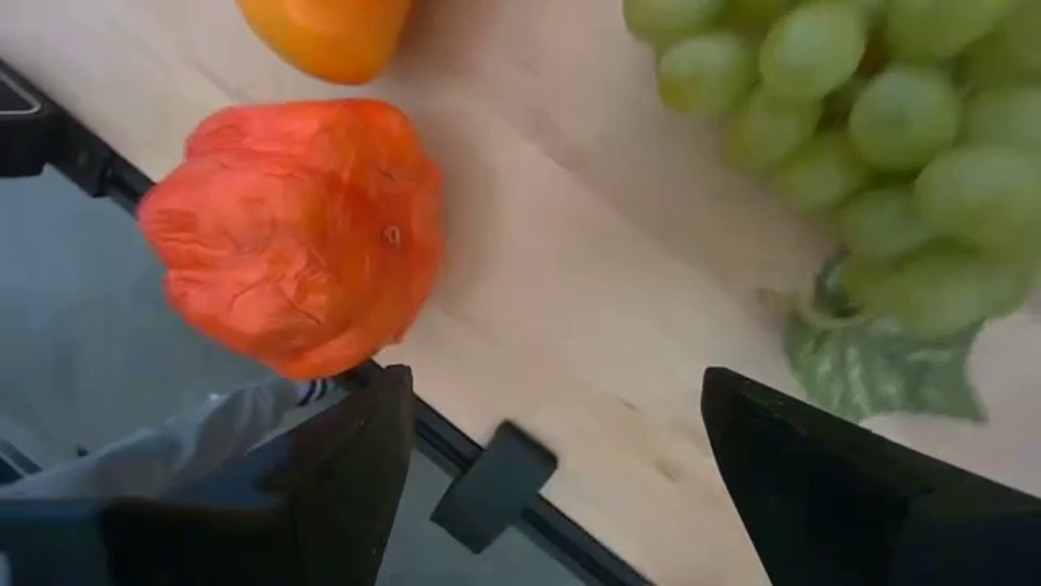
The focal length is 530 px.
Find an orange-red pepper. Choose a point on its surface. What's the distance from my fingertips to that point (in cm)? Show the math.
Where the fingertips would meet: pixel (567, 386), depth ≈ 10.9 cm
Orange-red pepper: pixel (301, 228), depth ≈ 12.1 cm
Forward = object depth - fingertip depth = 12.1 - 10.9 = 1.2 cm
Right of the fingertips ≈ -6.0 cm
Down from the fingertips ≈ -3.4 cm
Distance = √(forward² + right² + down²) = √(1.2² + (-6.0)² + (-3.4)²) = 7.0 cm
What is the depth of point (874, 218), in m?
0.109
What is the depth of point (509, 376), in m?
0.192
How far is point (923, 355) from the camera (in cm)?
14.9
